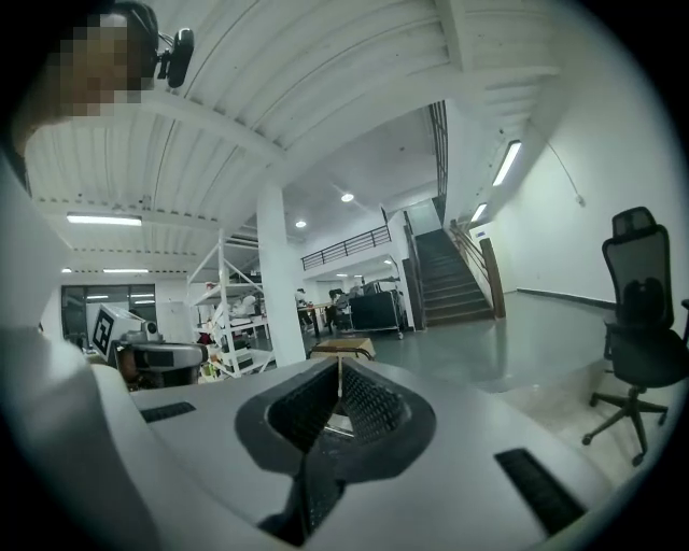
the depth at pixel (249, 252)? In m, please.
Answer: Estimated at 1.765 meters.
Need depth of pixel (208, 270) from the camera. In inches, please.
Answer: Its depth is about 76.5 inches.
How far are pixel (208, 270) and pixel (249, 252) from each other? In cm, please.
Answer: Roughly 83.9 centimeters in a straight line.
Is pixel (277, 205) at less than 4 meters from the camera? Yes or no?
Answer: Yes
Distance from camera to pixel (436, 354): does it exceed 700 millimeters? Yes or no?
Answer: Yes
